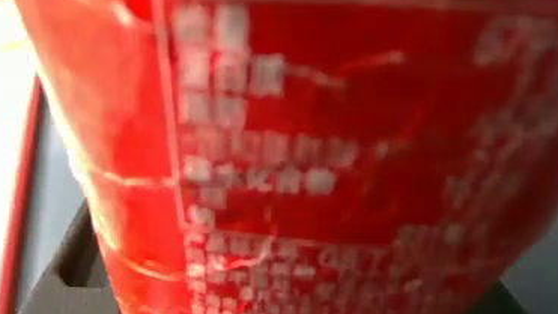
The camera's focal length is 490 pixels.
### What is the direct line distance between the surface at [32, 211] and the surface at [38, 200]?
6 mm

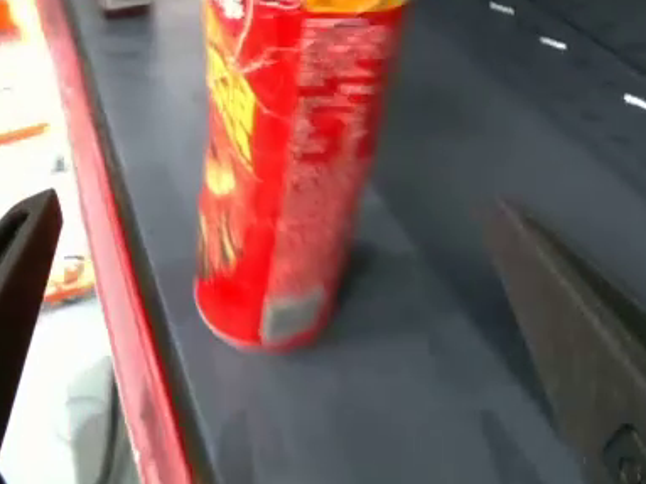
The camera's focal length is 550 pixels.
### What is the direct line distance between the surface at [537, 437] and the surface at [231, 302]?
146 mm

